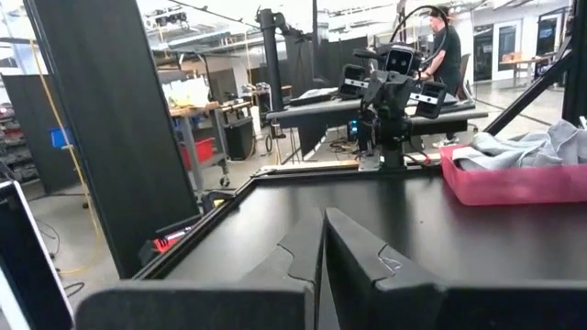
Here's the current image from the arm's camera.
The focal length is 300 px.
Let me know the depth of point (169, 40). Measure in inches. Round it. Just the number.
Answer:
199
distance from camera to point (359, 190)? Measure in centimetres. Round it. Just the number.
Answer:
66
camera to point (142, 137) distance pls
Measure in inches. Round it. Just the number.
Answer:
66
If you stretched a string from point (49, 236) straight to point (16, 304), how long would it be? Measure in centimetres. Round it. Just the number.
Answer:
241
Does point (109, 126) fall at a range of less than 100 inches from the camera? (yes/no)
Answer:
yes
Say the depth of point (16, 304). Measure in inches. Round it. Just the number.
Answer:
39
